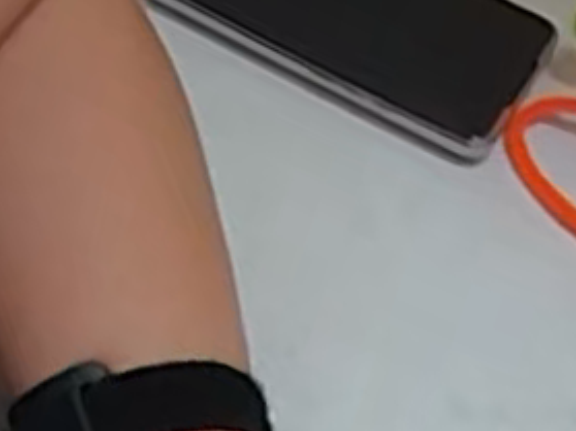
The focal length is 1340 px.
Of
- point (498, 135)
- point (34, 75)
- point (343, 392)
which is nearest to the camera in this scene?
point (34, 75)

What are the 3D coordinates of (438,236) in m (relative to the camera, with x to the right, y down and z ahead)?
(0.057, 0.008, 0.502)

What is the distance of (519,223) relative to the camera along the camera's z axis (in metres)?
0.51

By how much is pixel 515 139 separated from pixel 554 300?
0.07 meters

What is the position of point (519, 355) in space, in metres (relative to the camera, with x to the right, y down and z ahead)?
(0.083, 0.050, 0.477)

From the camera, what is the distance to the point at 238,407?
1.302ft

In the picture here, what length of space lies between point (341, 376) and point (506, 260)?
7.8cm

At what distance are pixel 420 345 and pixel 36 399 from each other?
0.16 meters

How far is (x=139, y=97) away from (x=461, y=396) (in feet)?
0.51

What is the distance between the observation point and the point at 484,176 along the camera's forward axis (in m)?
0.51

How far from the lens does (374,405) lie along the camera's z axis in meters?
0.47

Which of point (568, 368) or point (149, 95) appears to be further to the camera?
point (568, 368)

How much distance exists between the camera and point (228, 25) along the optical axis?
0.53 metres

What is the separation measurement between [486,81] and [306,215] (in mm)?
90

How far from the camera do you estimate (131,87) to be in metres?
0.43

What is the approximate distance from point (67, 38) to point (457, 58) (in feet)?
0.57

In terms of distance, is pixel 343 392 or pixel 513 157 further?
pixel 513 157

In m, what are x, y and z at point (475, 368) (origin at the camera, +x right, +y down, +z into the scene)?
(0.067, 0.054, 0.476)

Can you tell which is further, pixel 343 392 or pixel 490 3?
pixel 490 3

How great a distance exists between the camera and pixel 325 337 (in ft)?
1.58

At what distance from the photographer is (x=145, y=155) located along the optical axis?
16.38 inches

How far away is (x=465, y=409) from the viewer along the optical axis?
46.8 cm

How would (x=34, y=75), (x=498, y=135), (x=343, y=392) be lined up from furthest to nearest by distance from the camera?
(x=498, y=135)
(x=343, y=392)
(x=34, y=75)
